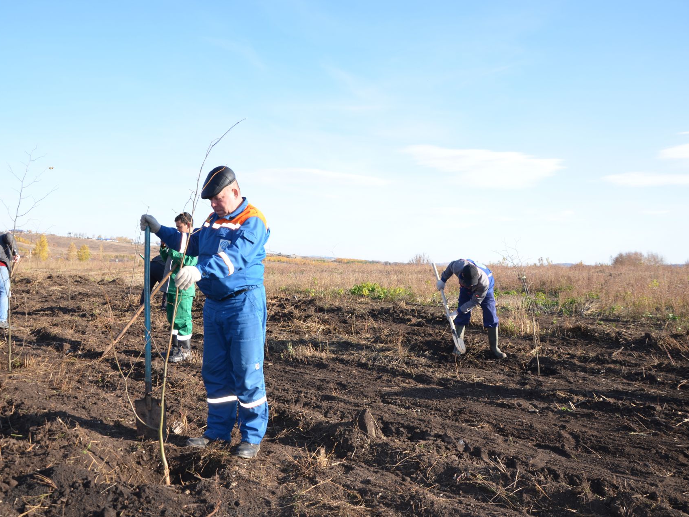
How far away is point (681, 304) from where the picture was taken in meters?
9.10

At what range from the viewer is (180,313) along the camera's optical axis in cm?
629

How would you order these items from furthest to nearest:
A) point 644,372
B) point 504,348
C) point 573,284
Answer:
point 573,284 > point 504,348 > point 644,372

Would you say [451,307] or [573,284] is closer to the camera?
[451,307]

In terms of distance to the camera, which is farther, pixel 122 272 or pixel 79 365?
pixel 122 272

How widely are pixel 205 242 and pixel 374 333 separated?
541 cm

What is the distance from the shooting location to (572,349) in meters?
7.39

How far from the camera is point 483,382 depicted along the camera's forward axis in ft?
19.8

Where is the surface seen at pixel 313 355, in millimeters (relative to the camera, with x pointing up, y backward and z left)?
(-1509, -7170, 479)

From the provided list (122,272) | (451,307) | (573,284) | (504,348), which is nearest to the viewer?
(504,348)

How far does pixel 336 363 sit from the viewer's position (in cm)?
688

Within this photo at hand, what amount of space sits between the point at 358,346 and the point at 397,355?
32.1 inches

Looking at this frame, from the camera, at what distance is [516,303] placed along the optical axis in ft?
35.5

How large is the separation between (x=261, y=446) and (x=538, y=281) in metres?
12.4

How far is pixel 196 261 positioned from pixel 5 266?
146 inches

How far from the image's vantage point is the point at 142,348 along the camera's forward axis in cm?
678

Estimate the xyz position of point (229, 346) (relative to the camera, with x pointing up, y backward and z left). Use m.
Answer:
(-0.67, -3.47, 0.87)

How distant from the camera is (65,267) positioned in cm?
2399

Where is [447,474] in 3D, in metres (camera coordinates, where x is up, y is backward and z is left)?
(-1.63, -3.49, -0.78)

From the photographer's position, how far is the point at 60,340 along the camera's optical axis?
6895 millimetres

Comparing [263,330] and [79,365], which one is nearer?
[263,330]

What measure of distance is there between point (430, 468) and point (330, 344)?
14.3 ft

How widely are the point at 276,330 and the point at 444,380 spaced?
378 cm
